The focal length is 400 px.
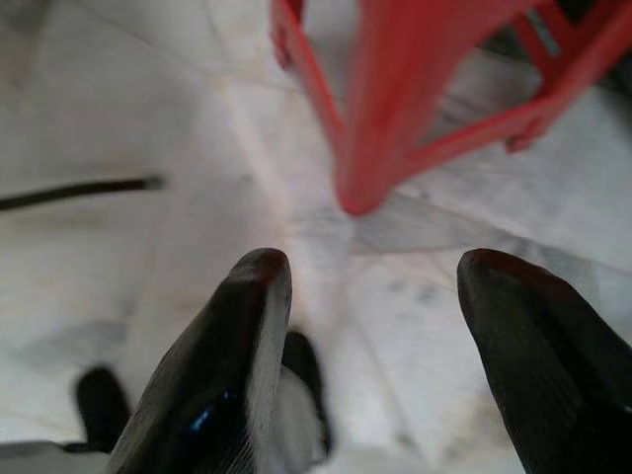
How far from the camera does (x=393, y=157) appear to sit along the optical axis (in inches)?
17.80

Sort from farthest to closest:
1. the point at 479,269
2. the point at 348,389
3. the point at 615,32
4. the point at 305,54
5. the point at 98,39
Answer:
the point at 98,39 > the point at 348,389 > the point at 305,54 > the point at 615,32 > the point at 479,269

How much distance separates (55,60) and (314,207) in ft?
2.210

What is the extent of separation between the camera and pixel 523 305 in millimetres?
71

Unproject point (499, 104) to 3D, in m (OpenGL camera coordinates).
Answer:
(0.334, 0.234, -0.723)

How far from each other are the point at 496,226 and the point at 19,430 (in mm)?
841

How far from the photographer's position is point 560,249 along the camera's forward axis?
2.174 ft

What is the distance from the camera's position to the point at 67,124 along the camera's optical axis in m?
0.831

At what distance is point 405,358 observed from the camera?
2.076 ft

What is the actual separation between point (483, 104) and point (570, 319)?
0.746 m

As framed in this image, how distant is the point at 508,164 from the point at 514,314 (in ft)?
2.274

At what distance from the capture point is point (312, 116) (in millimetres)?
696

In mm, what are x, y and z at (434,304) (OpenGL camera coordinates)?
(192, -118, -645)

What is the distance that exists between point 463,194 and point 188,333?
66.7cm

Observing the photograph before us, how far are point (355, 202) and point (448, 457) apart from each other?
1.380ft

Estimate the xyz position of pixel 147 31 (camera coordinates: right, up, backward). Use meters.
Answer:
(-0.358, 0.424, -0.833)

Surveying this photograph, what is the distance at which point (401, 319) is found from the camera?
64.2 centimetres

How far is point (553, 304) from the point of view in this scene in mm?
68

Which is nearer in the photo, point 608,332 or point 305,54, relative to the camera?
point 608,332

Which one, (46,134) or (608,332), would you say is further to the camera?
(46,134)

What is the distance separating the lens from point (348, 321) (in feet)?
2.110

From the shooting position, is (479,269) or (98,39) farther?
(98,39)

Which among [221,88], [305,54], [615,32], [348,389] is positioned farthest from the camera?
[221,88]
